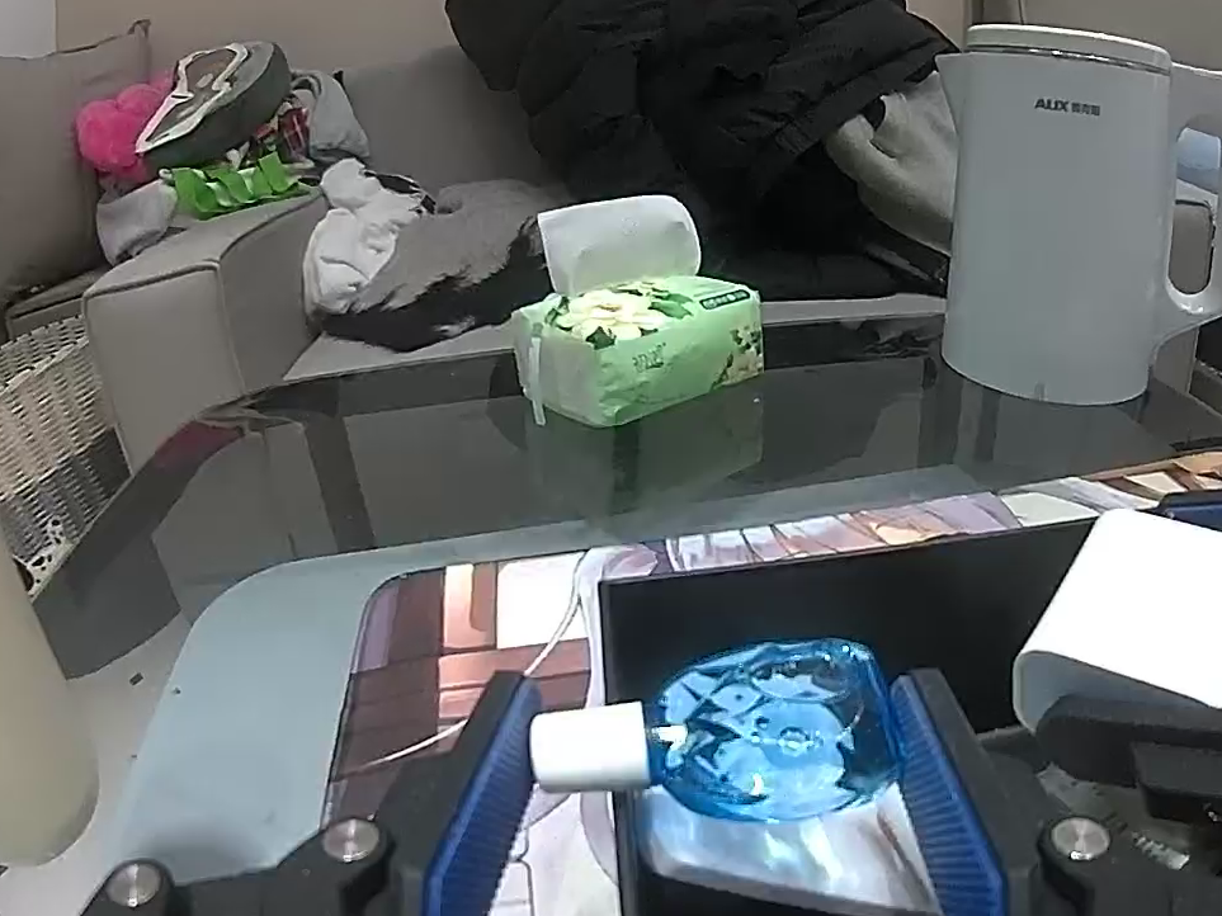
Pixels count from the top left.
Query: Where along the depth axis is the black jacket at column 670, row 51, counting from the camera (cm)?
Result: 86.3cm
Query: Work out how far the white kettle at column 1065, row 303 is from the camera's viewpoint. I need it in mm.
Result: 420mm
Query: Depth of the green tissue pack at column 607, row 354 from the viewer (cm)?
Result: 38.5cm
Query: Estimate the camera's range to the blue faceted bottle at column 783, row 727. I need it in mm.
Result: 112mm
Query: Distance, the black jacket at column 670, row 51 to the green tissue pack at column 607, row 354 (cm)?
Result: 67.4cm
